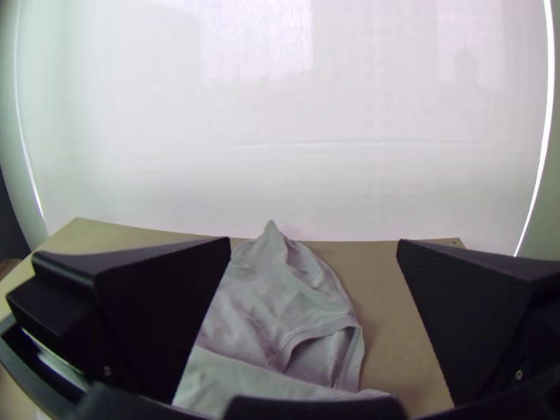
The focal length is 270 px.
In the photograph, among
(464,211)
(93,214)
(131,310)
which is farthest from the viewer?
(93,214)

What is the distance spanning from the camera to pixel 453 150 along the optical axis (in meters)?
0.477

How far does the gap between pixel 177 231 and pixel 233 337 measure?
0.407m

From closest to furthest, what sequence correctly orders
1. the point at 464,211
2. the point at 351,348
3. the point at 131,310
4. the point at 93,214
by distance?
1. the point at 131,310
2. the point at 351,348
3. the point at 464,211
4. the point at 93,214

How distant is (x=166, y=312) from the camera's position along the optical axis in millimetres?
68

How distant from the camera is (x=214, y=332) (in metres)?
0.388

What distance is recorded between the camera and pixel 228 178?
1.977ft

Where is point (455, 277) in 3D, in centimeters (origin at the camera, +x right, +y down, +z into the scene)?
(4.9, 2.1, 6.3)

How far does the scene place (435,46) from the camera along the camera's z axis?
15.20 inches

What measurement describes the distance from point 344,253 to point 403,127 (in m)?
0.287

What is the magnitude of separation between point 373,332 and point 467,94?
496mm

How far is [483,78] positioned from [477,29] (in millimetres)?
113

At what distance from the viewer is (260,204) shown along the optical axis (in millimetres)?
616

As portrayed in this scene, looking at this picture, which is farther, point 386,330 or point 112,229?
point 112,229

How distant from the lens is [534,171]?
1.473 feet

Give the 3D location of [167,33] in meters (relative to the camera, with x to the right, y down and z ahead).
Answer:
(-0.272, -0.383, 0.471)

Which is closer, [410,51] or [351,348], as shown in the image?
[351,348]

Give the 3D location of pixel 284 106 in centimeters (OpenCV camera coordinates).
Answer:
(0.6, -20.5, 50.8)

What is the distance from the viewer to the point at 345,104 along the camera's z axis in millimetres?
483

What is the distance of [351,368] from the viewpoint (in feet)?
1.015

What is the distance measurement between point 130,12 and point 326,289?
0.776 meters

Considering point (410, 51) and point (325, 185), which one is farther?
point (325, 185)

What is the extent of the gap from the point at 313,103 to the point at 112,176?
1.978 feet
